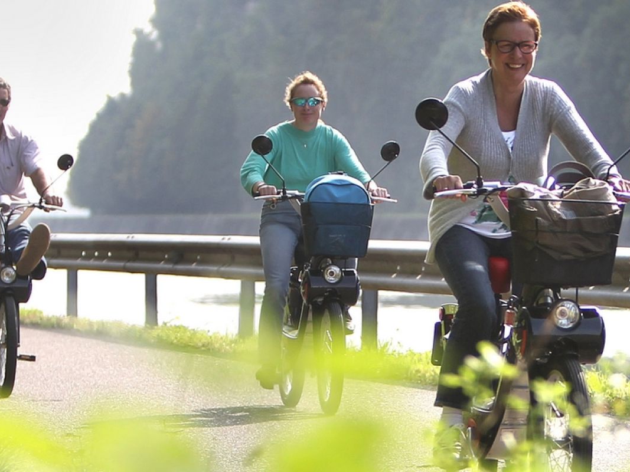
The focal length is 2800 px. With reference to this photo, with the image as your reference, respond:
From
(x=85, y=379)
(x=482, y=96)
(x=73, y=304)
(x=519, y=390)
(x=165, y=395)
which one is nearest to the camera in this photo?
(x=165, y=395)

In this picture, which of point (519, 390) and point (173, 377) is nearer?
point (173, 377)

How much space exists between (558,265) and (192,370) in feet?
14.7

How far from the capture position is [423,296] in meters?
39.9

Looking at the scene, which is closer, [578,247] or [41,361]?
[578,247]

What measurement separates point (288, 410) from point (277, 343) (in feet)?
2.96

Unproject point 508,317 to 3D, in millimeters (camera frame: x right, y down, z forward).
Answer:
(597, 250, 8651)

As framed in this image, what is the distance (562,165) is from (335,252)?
198 inches

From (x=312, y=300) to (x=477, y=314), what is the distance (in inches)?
203

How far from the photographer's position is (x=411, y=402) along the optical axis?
362 centimetres

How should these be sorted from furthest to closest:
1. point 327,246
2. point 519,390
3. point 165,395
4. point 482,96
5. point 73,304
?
1. point 73,304
2. point 327,246
3. point 482,96
4. point 519,390
5. point 165,395

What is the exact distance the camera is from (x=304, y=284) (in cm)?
1400

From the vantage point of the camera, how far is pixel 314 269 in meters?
13.9

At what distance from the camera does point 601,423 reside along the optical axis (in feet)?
15.6

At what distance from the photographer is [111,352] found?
66.5 ft

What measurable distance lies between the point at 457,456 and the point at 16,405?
5.31 meters

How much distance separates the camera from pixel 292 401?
1409 cm

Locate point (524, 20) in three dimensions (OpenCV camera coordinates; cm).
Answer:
(67, -69, 898)

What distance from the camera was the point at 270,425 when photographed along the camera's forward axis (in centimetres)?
315

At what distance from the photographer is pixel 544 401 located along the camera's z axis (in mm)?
3665

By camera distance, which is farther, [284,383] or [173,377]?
[284,383]

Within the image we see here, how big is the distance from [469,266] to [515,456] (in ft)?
18.2

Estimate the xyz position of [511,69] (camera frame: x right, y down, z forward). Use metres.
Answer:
(0.64, -0.54, 9.10)
